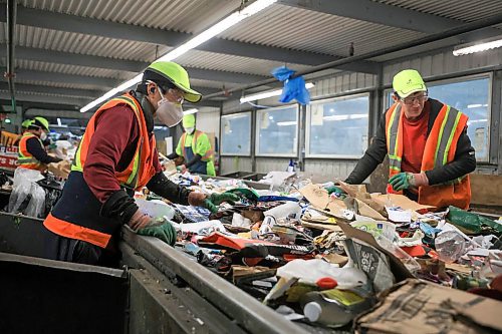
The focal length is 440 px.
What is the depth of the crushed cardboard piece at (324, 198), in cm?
242.0
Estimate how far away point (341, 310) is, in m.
0.942
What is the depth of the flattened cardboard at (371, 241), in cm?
106.5
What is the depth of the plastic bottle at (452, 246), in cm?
159.3
